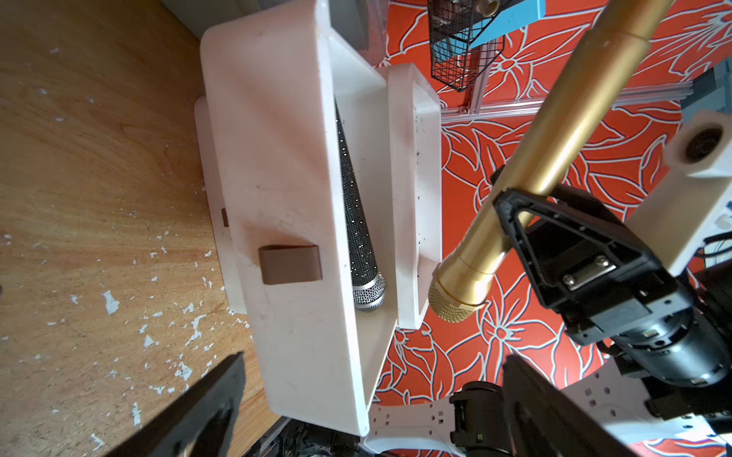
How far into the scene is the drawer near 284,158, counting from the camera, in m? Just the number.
0.142
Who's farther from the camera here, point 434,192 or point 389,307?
point 434,192
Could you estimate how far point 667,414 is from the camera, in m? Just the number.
0.206
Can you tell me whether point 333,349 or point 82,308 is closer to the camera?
point 333,349
